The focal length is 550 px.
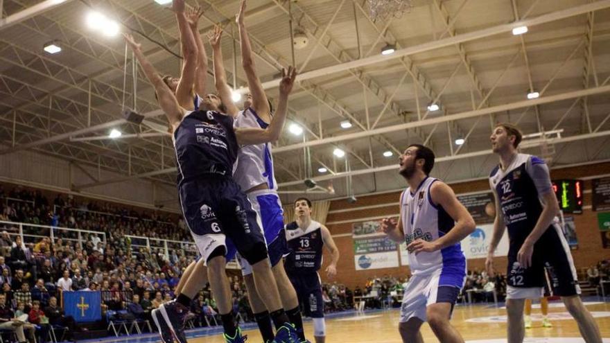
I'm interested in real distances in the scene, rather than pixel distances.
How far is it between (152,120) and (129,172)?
3662 millimetres

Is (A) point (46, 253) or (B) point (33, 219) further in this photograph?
(B) point (33, 219)

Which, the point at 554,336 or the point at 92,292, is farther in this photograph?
the point at 92,292

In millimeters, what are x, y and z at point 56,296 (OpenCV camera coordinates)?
(-5974, 3016, 13188)

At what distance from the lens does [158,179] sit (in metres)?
30.8

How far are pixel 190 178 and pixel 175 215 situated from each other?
29.4m

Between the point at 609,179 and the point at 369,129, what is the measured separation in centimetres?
1454

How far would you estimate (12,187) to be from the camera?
900 inches

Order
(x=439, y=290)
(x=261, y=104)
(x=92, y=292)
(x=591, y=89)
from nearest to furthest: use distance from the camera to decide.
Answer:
(x=439, y=290), (x=261, y=104), (x=92, y=292), (x=591, y=89)

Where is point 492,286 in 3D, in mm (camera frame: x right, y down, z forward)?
(8075, 4956, 23625)

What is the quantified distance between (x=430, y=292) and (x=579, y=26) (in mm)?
16215

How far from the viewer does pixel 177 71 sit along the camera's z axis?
59.1 feet

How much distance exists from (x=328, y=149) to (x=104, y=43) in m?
14.7

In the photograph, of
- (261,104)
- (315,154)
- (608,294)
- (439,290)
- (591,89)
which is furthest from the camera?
(315,154)

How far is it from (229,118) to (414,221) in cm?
153

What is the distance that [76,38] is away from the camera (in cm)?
1584

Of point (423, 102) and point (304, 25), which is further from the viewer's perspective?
point (423, 102)

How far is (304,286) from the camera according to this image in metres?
6.28

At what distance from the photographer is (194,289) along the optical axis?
4.08 m

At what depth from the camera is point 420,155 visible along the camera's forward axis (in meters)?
4.05

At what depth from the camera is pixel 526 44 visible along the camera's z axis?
17875 mm

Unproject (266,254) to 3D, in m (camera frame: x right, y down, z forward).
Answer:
(-0.25, 0.55, 3.60)

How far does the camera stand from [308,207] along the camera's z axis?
6.55 m
